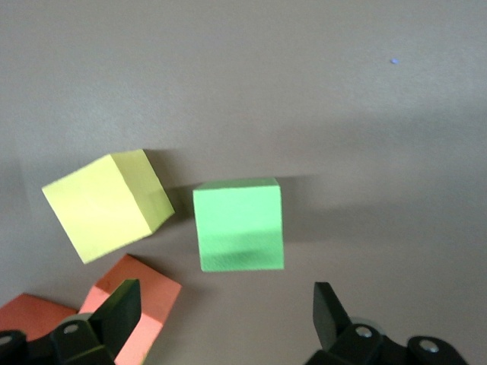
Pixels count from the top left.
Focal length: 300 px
Putting the green block located at (237, 225) and the orange block located at (159, 293) in a lunchbox without changing their sideways order in the image, on which side does the green block located at (237, 225) end up: left or right?

Right

If the image is given a quarter turn clockwise, would the yellow block located at (107, 204) end up above or below the green block located at (237, 225)?

Above

In the camera view, is neither 'the gripper is right of the yellow block located at (107, 204)' nor 'the yellow block located at (107, 204) is left of the gripper' false?

Yes

